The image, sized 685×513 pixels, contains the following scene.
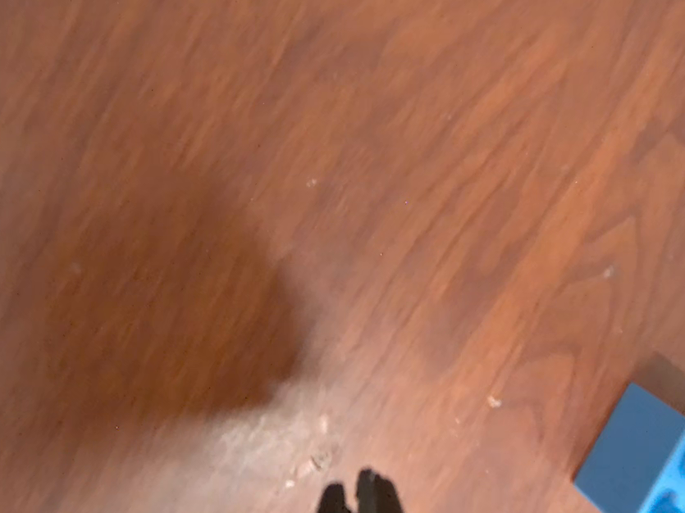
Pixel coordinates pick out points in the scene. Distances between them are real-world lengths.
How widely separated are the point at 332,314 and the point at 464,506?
6.5 centimetres

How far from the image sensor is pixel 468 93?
0.342ft

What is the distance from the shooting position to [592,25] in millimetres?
110

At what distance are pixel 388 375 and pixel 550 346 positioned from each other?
45 millimetres

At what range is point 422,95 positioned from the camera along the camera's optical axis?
0.330 ft

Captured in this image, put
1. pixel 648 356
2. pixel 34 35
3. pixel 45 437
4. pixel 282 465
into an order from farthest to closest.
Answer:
pixel 648 356 → pixel 282 465 → pixel 45 437 → pixel 34 35

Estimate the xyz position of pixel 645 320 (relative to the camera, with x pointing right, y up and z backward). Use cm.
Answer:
(8.1, -1.5, -14.7)

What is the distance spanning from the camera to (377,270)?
4.32 inches

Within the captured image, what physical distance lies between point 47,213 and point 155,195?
0.015 m

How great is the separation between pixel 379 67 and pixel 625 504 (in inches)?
4.74

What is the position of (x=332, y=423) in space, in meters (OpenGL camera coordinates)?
(-0.002, -0.031, -0.118)

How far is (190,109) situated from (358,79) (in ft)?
0.096

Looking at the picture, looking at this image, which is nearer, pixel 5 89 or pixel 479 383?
pixel 5 89

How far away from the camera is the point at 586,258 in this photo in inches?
5.18

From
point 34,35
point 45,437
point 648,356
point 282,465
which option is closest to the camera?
point 34,35

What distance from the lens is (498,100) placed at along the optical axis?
107 mm

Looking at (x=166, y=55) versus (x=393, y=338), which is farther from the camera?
(x=393, y=338)

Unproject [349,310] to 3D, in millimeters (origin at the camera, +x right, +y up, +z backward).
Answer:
(1, -9, -110)

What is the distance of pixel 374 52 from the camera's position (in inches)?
3.71

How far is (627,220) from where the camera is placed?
0.435ft

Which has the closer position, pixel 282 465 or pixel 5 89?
pixel 5 89

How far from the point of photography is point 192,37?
8.3 cm

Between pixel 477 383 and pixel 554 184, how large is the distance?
0.046 meters
